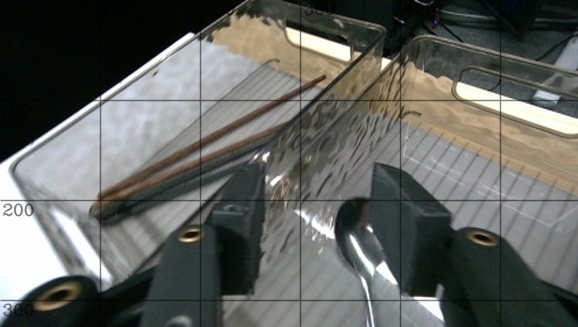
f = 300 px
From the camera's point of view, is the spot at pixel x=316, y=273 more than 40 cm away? no
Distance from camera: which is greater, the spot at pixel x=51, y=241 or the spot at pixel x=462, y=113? spot at pixel x=462, y=113
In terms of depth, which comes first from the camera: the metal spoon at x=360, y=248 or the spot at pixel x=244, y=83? metal spoon at x=360, y=248
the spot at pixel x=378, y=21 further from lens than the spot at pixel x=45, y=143 yes
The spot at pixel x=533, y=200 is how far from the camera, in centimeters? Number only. 20.3
